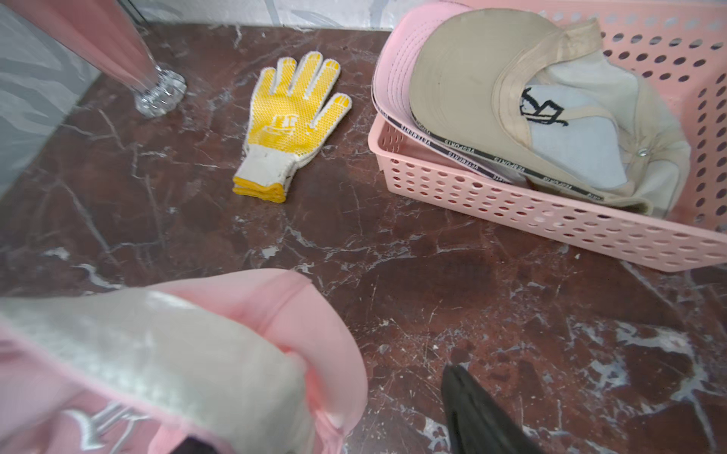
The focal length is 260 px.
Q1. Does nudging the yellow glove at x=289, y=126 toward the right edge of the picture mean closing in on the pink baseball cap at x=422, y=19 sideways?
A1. yes

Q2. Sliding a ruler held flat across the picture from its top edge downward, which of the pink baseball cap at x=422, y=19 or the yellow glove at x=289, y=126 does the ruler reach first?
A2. the pink baseball cap

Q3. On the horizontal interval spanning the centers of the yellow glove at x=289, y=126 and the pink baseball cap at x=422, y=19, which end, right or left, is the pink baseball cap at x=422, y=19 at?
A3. right

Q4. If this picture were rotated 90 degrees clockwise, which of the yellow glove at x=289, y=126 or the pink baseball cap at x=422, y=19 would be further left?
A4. the yellow glove

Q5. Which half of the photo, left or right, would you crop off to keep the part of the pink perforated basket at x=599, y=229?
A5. left

